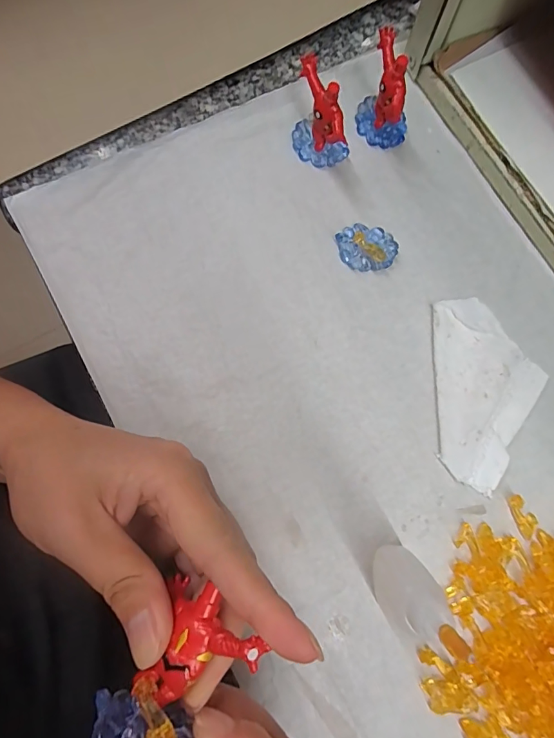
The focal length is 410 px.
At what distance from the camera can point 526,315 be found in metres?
0.25

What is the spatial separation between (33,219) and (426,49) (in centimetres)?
26.8

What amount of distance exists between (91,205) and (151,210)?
0.04 meters

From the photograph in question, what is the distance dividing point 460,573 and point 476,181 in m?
0.24

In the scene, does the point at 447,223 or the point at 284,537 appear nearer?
the point at 284,537

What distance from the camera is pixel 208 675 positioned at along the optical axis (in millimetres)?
133

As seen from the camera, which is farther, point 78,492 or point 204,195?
point 204,195

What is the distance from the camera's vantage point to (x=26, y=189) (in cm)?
25.6

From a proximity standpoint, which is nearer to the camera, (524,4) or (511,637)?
(511,637)

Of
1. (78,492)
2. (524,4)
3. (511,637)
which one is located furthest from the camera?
(524,4)

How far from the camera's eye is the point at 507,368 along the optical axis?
9.23 inches

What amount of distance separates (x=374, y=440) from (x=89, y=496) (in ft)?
0.50

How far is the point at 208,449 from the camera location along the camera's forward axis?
230mm

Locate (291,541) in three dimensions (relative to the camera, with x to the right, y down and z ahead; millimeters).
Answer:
(8, 94, 221)

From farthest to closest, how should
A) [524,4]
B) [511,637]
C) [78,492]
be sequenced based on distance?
[524,4] > [511,637] > [78,492]

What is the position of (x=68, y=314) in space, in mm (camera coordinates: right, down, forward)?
(-124, -32, 242)

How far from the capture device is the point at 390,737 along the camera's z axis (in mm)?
202

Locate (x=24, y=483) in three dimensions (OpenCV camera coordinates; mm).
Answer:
(-92, 42, 149)

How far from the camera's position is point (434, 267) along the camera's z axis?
0.25 meters

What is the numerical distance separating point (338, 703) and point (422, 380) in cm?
17.5

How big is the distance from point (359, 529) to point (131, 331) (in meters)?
0.17

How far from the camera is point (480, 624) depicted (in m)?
0.21

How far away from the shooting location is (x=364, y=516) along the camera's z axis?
22.4 centimetres
